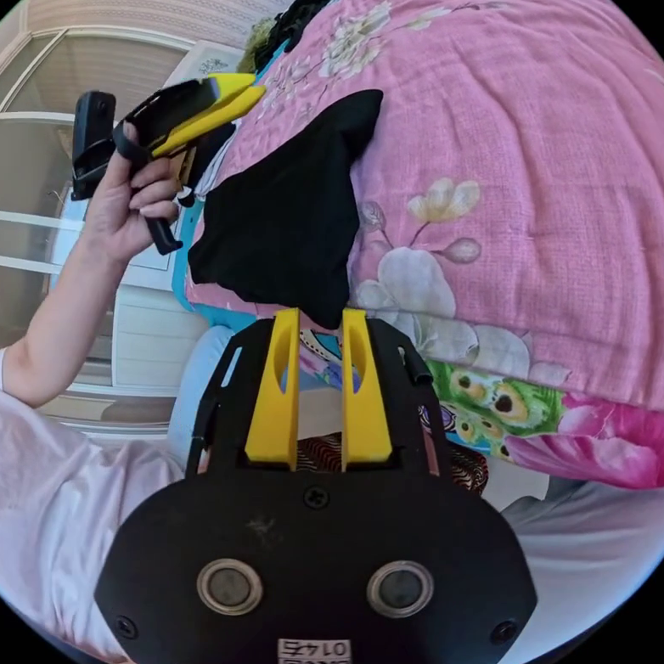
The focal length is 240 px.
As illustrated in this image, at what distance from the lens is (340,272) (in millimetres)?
152

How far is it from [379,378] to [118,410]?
6.165 feet

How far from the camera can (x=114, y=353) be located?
973 millimetres

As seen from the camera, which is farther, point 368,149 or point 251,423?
point 368,149

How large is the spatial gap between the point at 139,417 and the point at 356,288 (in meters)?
1.846

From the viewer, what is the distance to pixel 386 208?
127mm

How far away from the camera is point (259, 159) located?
0.322m

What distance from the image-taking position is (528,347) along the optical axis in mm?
84

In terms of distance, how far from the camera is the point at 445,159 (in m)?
0.097

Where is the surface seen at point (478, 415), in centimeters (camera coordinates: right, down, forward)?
(8.5, 5.0, 11.9)

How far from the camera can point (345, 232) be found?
14.3cm

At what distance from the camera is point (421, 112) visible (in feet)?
0.337

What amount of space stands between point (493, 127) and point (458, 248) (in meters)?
0.070

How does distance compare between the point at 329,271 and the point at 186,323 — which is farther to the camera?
the point at 186,323

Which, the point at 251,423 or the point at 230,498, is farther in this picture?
the point at 251,423

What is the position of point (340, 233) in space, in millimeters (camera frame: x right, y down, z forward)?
(6, -64, 146)

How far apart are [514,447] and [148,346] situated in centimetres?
153.5

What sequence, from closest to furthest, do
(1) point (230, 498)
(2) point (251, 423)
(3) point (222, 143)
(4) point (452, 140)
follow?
1. (1) point (230, 498)
2. (2) point (251, 423)
3. (4) point (452, 140)
4. (3) point (222, 143)

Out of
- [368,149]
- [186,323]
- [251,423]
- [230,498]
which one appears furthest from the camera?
[186,323]

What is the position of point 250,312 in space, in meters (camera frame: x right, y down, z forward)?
(-0.105, -0.025, 0.296)

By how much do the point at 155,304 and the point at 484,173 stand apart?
4.857 ft

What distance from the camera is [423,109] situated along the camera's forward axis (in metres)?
0.101
